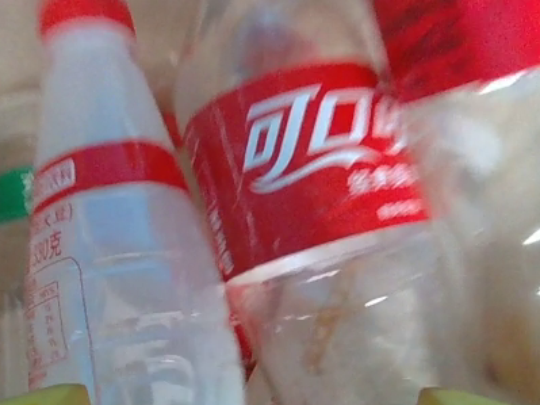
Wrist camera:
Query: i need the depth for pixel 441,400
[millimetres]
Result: 83 millimetres
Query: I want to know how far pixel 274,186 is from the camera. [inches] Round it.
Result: 5 inches
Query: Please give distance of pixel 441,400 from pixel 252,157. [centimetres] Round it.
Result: 7 centimetres
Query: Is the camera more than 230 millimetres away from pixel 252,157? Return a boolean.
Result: False
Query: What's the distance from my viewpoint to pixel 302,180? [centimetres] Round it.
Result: 12 centimetres
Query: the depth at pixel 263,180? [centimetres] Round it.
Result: 13 centimetres
